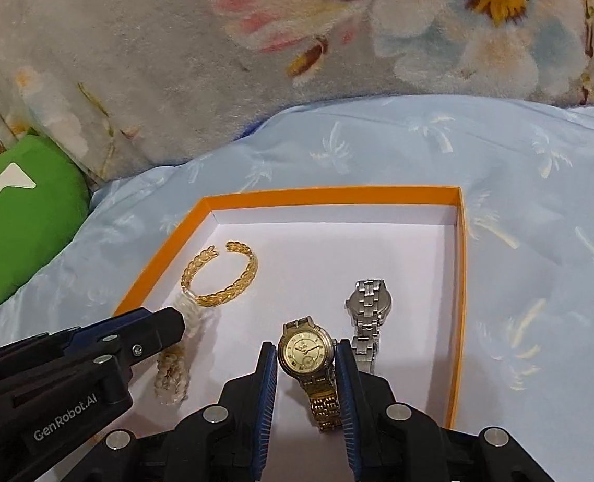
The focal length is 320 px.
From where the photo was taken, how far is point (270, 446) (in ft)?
0.427

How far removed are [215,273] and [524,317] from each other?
0.673 feet

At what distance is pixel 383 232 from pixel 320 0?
8.62 inches

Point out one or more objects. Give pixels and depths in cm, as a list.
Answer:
- gold watch [307,348]: 12.0 cm

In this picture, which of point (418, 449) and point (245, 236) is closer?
point (418, 449)

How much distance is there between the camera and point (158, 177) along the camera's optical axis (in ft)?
1.294

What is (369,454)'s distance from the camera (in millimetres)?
63

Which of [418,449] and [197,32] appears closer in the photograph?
[418,449]

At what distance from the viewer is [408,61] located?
26.6cm

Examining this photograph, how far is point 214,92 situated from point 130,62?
0.380 ft

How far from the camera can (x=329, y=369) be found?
0.115 meters

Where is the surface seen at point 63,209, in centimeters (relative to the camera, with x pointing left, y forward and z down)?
(36.8, 41.4, -5.9)

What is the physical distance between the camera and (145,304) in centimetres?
21.4

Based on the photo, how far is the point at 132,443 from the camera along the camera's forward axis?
0.195 feet

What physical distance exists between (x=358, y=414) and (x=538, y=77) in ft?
1.117

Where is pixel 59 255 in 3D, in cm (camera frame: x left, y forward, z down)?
(33.9, 37.1, 1.2)

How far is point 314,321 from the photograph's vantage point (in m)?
0.180

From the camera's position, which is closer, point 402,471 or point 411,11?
point 402,471
